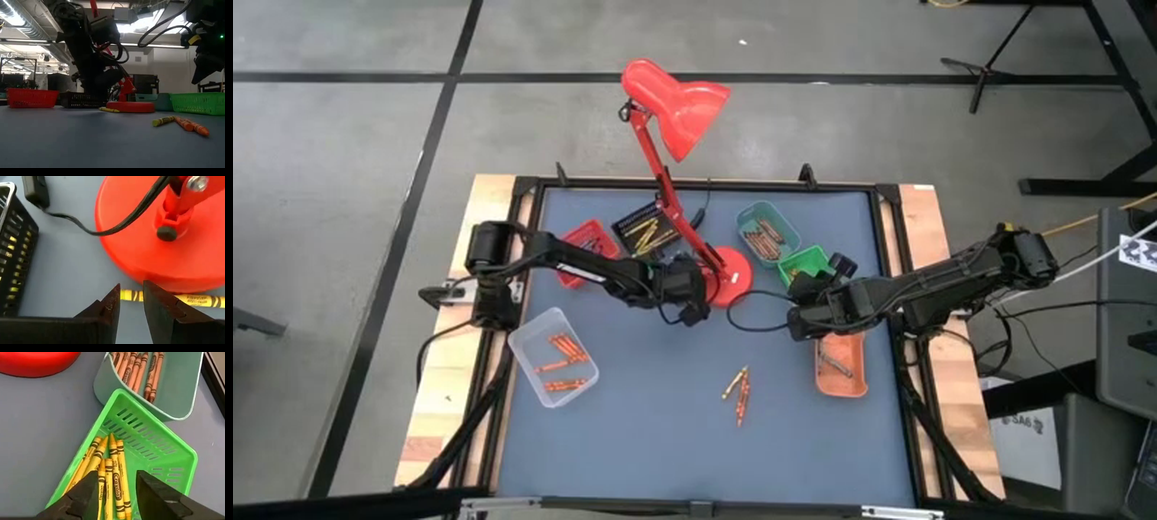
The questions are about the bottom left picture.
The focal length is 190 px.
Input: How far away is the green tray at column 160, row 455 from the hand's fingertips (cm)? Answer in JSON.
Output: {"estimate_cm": 11.8}
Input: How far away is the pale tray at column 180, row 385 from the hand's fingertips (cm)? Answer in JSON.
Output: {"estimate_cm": 17.5}
